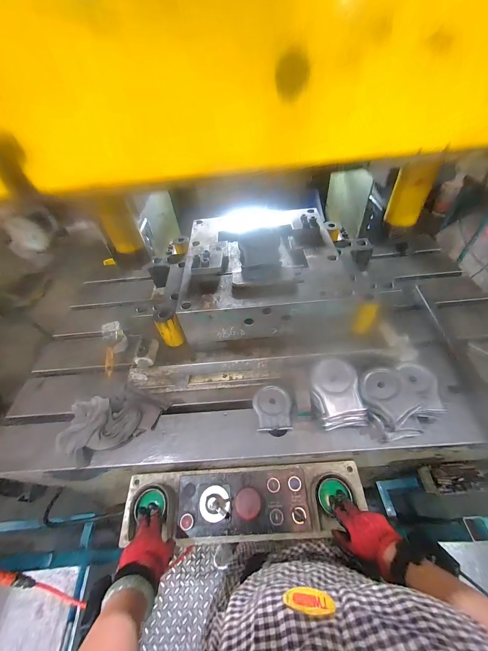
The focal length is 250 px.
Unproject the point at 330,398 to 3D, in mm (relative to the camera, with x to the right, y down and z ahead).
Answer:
(185, 157, 541)

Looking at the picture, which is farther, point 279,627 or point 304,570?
point 304,570

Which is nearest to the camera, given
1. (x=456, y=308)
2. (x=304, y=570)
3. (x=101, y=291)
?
(x=304, y=570)

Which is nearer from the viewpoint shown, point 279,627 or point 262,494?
point 279,627

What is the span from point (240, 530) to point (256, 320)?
46.0cm

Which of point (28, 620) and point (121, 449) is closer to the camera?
point (121, 449)

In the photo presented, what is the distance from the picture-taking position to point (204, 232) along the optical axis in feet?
2.361

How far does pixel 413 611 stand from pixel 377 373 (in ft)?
1.416

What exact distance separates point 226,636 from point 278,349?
17.54 inches

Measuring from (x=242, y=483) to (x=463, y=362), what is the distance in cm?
68.9

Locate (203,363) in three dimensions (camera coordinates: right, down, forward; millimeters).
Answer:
(-97, 90, 601)

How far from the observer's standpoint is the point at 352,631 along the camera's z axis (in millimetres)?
210

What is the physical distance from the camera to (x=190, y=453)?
61.0 centimetres

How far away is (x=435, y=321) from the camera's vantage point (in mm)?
761

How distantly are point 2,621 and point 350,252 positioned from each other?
4.612ft

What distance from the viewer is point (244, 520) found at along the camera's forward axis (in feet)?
1.801

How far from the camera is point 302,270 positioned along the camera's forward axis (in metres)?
0.578

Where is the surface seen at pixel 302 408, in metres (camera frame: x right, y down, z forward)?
(0.145, 0.205, 0.622)

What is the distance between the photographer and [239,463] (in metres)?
0.611

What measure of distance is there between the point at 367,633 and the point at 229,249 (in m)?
0.660

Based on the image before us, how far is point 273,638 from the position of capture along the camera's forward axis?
0.207 m

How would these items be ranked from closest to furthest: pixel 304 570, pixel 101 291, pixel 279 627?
pixel 279 627, pixel 304 570, pixel 101 291

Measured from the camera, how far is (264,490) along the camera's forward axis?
0.586 metres
